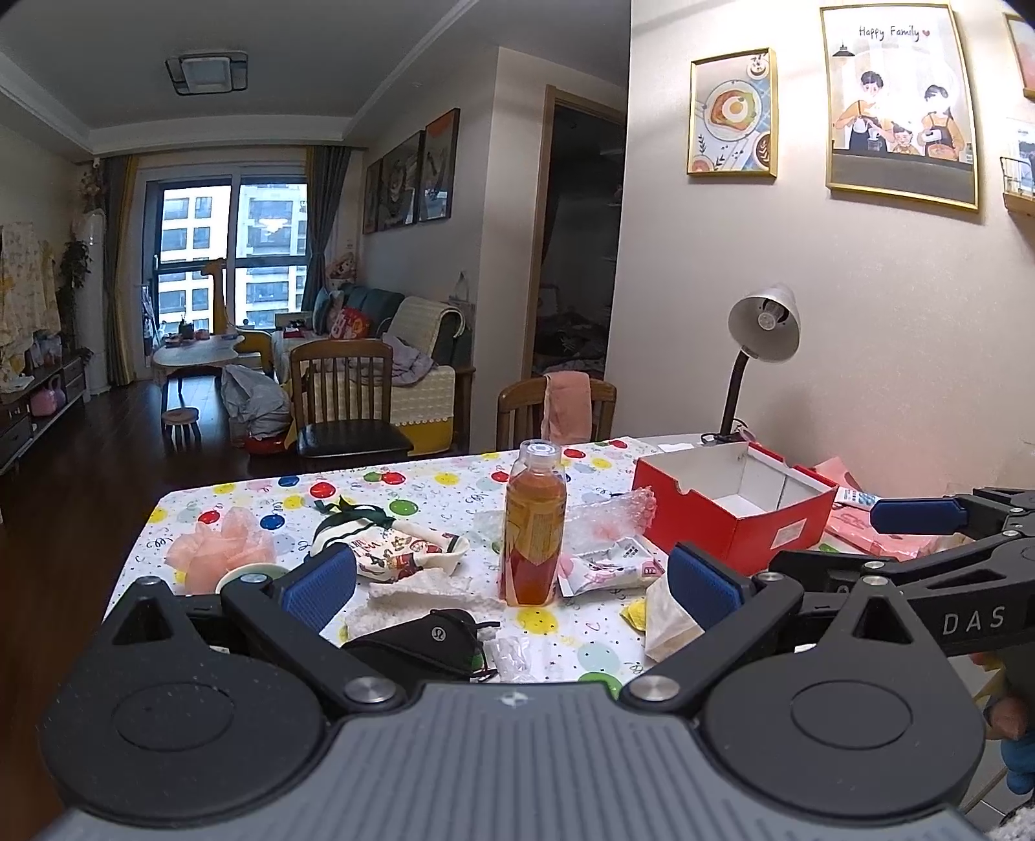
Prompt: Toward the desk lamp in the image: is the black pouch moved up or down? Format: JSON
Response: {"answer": "up"}

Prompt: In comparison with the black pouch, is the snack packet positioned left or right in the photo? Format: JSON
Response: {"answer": "right"}

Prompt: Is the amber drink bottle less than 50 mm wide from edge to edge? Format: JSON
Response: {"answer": false}

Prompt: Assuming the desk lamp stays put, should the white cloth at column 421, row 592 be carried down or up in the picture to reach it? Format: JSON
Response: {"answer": "up"}

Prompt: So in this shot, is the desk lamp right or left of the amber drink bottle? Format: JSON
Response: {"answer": "right"}

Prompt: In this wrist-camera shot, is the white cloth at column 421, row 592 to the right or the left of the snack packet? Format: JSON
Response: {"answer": "left"}

